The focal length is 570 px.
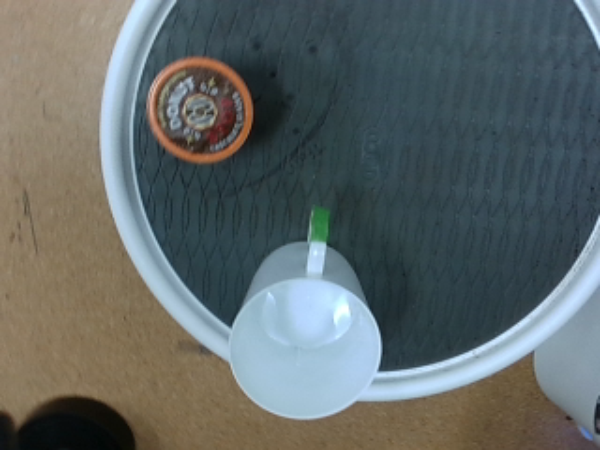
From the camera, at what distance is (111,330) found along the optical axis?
554 millimetres

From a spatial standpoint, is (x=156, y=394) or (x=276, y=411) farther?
(x=156, y=394)

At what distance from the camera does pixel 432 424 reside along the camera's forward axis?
0.580 meters

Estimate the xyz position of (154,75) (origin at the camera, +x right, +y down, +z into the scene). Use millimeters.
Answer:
(-85, -81, 315)

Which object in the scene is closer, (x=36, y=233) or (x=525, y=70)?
(x=525, y=70)

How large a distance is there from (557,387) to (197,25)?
1.479 feet

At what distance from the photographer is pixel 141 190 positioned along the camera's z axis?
13.10 inches

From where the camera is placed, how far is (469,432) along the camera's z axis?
1.909 ft

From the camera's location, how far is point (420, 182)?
332mm

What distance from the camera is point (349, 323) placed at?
0.338m

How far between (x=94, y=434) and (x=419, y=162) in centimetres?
42.2

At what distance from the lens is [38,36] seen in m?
0.478

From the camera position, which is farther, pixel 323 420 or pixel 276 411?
pixel 323 420

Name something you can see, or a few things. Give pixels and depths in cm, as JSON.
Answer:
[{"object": "pod", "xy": [199, 109], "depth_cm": 27.7}, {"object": "cup", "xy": [304, 353], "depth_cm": 33.7}, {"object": "small green strip", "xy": [319, 235], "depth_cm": 26.6}]

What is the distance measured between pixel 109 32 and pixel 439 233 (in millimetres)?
322

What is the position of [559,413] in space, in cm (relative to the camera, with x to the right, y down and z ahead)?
(24.9, 18.9, 57.5)

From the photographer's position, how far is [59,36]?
477mm

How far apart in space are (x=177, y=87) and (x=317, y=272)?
111mm
